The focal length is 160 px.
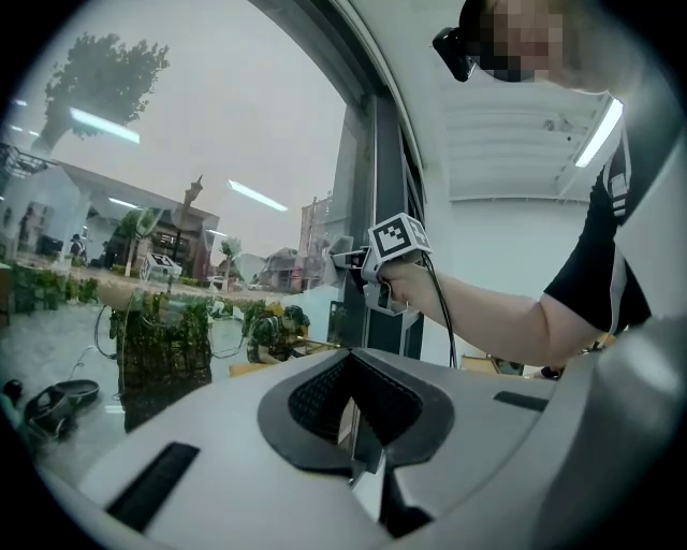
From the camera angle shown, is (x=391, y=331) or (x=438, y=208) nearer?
(x=391, y=331)

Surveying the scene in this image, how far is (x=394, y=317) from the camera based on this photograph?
20.61 inches

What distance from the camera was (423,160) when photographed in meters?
1.397

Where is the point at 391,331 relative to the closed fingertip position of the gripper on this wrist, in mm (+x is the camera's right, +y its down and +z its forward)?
(148, 151, 415)

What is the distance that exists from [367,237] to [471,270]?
87.17 inches

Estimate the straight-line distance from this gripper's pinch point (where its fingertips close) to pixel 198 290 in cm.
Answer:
40.7

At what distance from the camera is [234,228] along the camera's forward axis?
1.256 feet

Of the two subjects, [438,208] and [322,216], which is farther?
[438,208]

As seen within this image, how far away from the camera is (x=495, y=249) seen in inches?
72.83

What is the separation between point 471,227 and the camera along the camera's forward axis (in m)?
2.027

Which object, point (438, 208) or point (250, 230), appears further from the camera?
point (438, 208)

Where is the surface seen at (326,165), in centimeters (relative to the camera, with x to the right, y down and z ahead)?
(-8.2, -46.3, 63.3)

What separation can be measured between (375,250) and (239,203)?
401 millimetres

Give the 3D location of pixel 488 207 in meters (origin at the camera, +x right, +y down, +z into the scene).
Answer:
(2.185, -0.975, 1.901)

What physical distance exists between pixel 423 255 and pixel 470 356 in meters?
1.518

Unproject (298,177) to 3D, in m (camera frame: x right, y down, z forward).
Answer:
(-0.171, -0.346, 0.536)

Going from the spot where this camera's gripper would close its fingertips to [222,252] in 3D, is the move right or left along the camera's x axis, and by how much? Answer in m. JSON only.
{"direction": "left", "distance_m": 0.324}

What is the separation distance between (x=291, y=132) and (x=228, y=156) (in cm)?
27.9

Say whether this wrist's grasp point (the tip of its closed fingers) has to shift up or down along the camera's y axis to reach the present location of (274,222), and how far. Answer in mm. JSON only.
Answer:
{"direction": "up", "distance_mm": 207}

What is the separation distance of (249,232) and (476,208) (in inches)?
113.85

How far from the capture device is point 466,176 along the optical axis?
68.79 inches

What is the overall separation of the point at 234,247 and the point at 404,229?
1.358 ft

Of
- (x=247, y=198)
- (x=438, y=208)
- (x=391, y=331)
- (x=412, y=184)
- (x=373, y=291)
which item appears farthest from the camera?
(x=438, y=208)

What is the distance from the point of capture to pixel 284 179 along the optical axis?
495mm

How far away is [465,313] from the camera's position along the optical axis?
0.655ft

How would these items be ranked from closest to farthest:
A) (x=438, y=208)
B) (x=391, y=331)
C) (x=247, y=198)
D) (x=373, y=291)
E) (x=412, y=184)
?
(x=373, y=291), (x=247, y=198), (x=391, y=331), (x=412, y=184), (x=438, y=208)

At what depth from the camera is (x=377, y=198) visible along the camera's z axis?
633 mm
